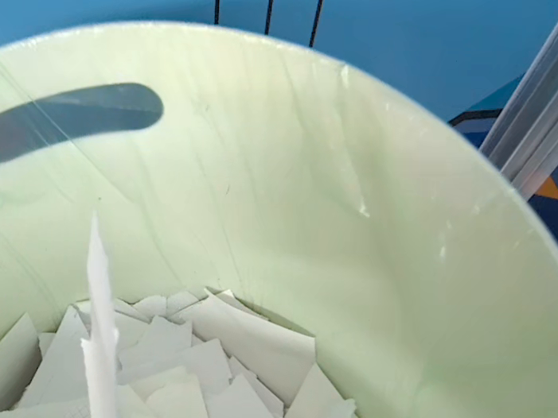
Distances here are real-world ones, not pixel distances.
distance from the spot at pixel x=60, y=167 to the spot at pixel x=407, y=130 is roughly sixteen centimetres
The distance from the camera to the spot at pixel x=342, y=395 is thirty-one centimetres.
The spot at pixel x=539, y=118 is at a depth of fifty-three centimetres.
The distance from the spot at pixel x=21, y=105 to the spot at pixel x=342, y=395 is twenty-two centimetres.
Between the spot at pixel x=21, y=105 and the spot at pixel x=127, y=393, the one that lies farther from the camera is the spot at pixel x=127, y=393.
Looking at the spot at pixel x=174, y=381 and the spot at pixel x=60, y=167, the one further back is the spot at pixel x=174, y=381.
